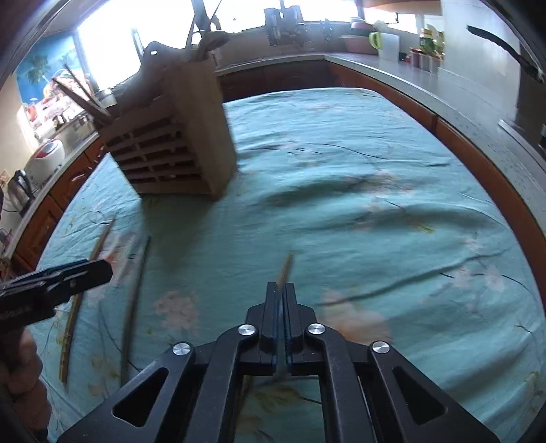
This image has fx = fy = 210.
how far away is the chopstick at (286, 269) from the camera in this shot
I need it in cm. 14.1
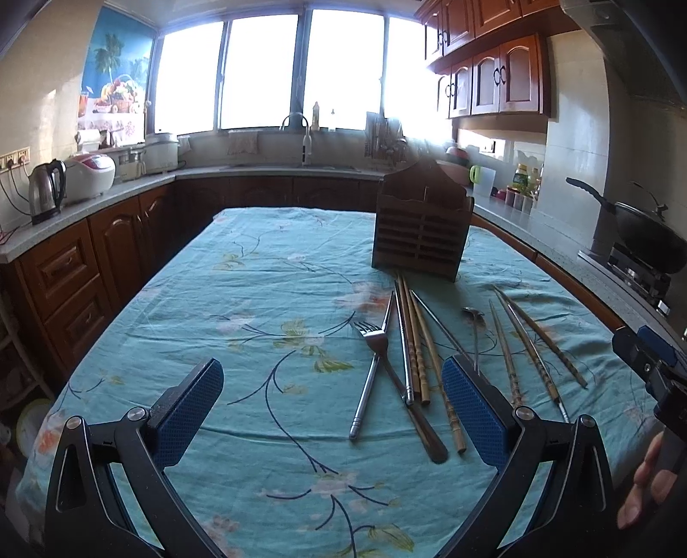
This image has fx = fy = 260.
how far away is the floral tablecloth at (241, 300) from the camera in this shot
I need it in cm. 30.3
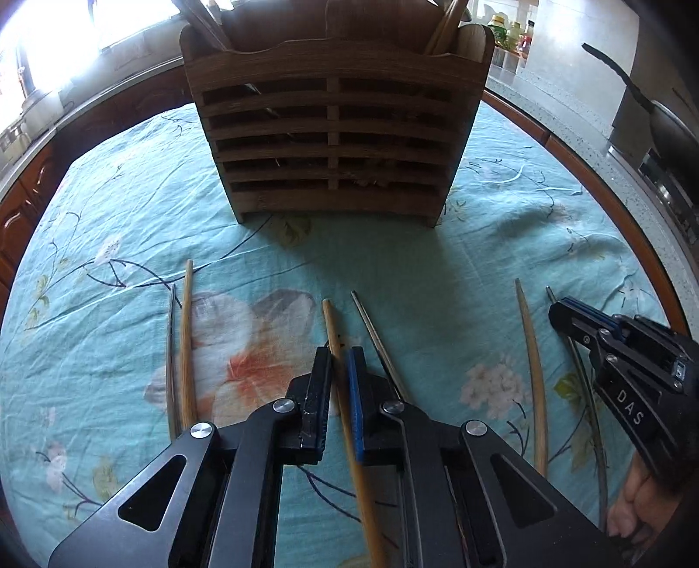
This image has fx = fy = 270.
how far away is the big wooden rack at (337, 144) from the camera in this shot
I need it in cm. 12.6
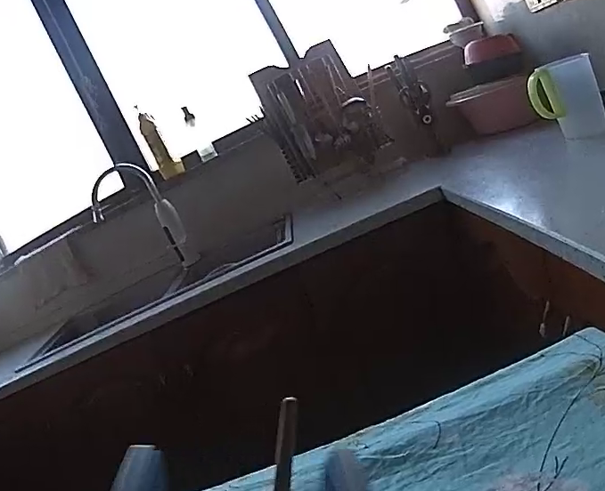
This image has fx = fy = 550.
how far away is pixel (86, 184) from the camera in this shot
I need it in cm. 184.0
